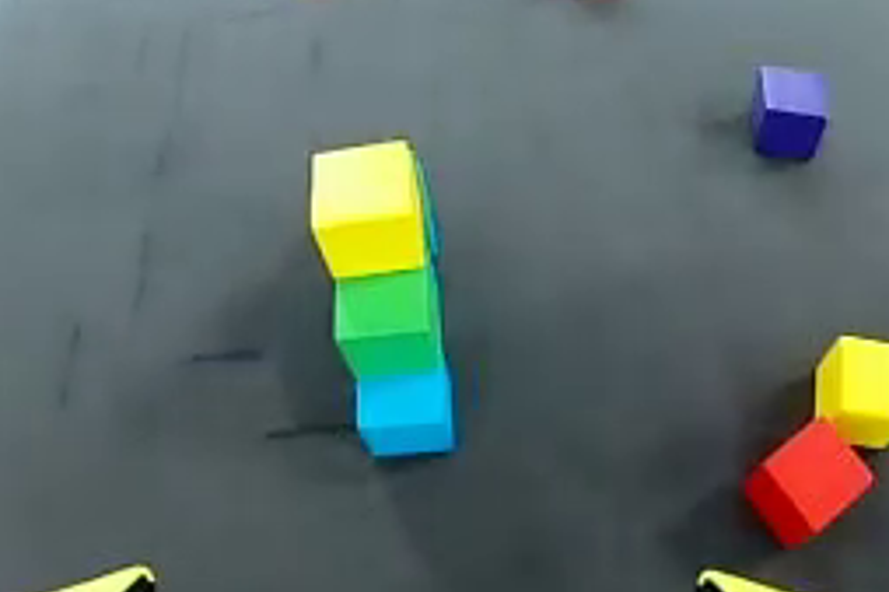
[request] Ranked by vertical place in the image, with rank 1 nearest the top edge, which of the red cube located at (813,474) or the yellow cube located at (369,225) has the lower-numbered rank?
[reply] the yellow cube
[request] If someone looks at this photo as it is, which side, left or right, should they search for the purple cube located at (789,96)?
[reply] right
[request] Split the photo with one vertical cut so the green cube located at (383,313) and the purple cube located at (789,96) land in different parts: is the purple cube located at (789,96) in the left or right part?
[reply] right
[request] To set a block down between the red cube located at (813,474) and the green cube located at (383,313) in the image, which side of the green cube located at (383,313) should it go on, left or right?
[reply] right
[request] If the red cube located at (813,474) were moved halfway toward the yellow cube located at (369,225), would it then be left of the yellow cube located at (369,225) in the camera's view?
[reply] no
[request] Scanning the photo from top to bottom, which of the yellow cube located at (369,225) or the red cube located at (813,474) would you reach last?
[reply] the red cube
